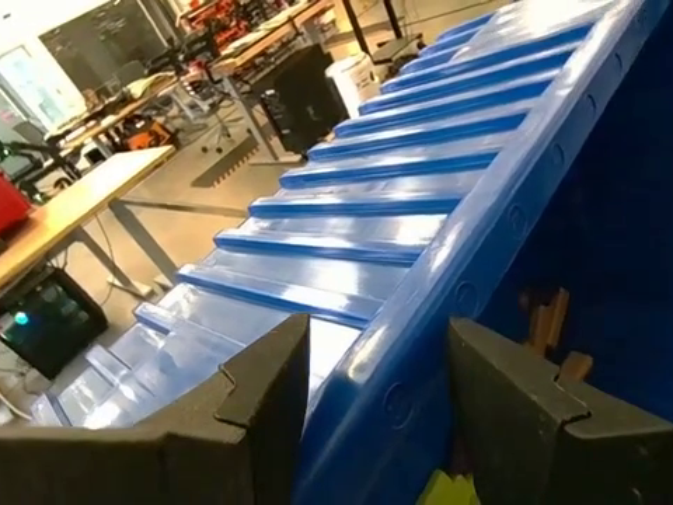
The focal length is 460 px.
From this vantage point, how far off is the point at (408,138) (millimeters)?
202 mm
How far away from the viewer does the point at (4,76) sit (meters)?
3.850 m
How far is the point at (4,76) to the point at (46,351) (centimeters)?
297.8 cm
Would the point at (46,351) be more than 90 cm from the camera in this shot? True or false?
true
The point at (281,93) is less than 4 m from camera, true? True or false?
true
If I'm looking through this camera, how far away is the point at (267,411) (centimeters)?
6.1 cm
